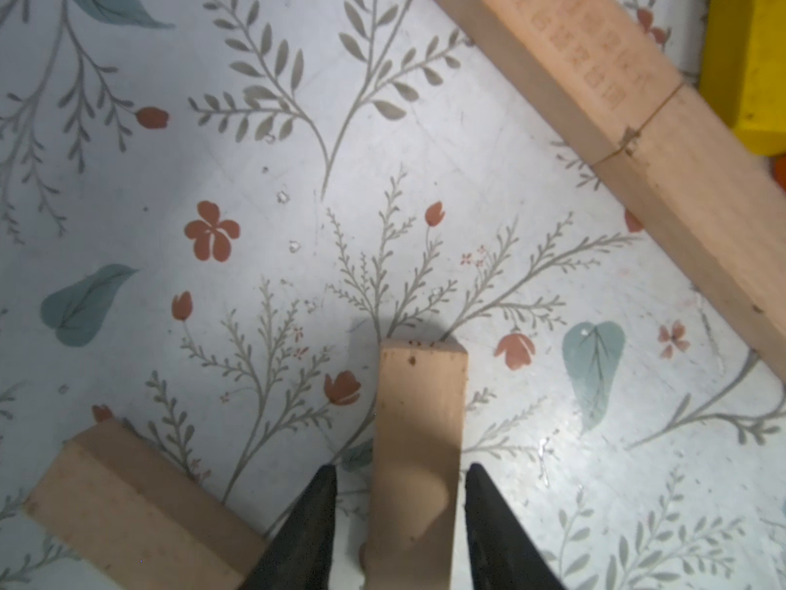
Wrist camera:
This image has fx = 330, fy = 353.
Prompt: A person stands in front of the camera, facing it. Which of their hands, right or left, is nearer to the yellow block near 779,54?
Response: left

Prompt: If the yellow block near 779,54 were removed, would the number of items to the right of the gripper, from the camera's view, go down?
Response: yes

